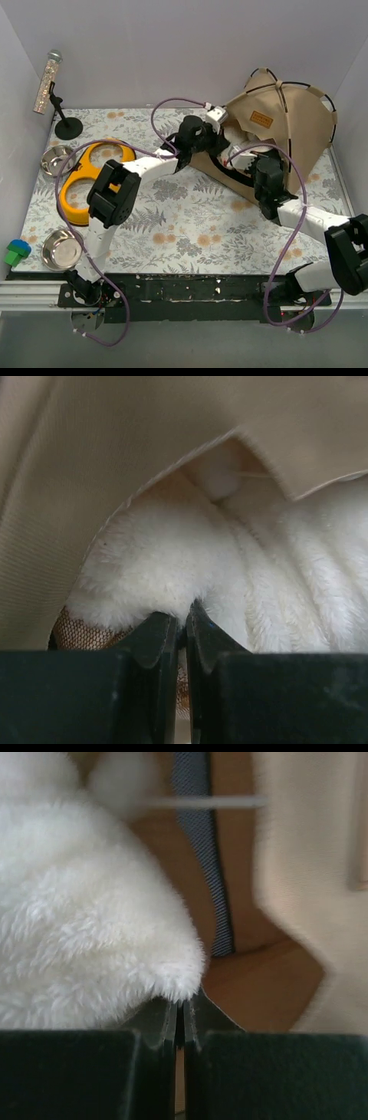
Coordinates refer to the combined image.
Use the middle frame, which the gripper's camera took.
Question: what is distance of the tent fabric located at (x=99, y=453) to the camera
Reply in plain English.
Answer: Estimated at 8.0cm.

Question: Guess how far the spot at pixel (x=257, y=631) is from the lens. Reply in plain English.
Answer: Its depth is about 14.0cm.

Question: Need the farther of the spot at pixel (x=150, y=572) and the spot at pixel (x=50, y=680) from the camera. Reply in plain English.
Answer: The farther one is the spot at pixel (x=150, y=572).

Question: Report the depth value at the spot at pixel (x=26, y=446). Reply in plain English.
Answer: Depth: 6.3cm.

